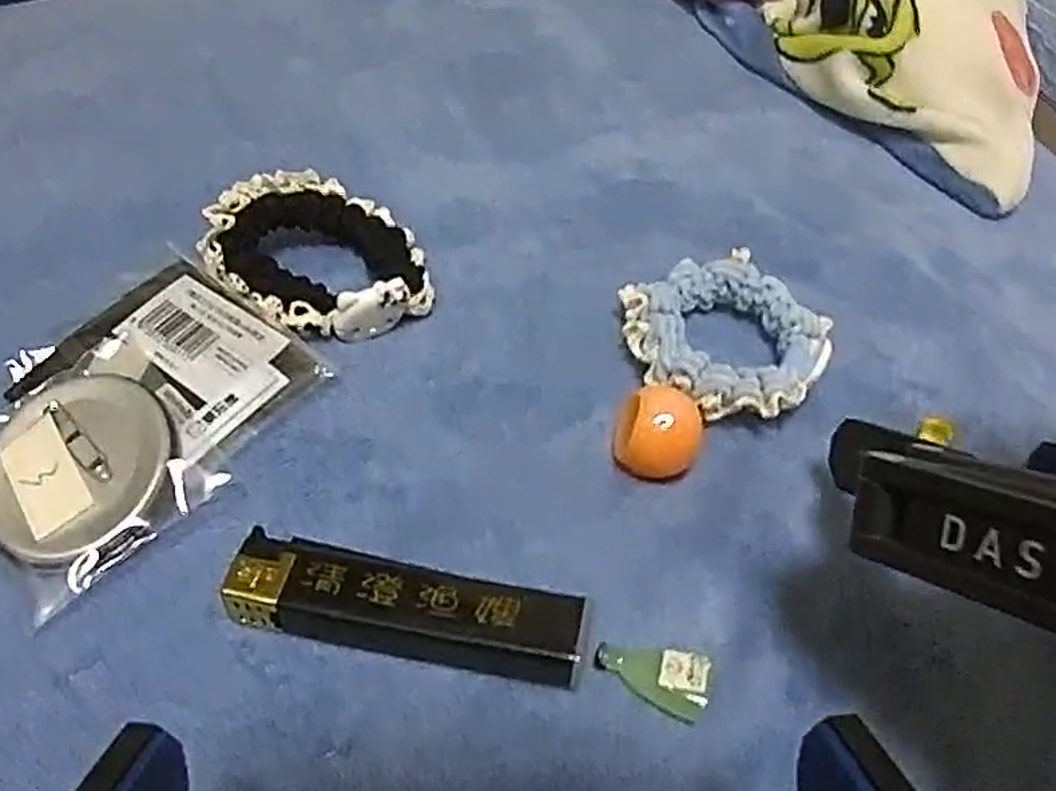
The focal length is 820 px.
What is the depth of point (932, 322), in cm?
26.9
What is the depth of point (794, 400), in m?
0.219
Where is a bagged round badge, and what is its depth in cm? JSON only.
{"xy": [116, 460], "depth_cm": 18.7}
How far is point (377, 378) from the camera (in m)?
0.226
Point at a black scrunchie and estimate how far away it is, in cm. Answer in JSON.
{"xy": [317, 269], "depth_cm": 25.0}
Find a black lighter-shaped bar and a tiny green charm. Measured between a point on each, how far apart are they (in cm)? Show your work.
Black lighter-shaped bar: pixel (407, 607), depth ~ 17.0 cm
Tiny green charm: pixel (661, 676), depth ~ 16.9 cm
Offset across the image ~ 5.5 cm
Depth offset = 17.0 - 16.9 = 0.1 cm
Distance = sqrt(offset across the image**2 + depth offset**2) = sqrt(5.5**2 + 0.1**2) = 5.5 cm
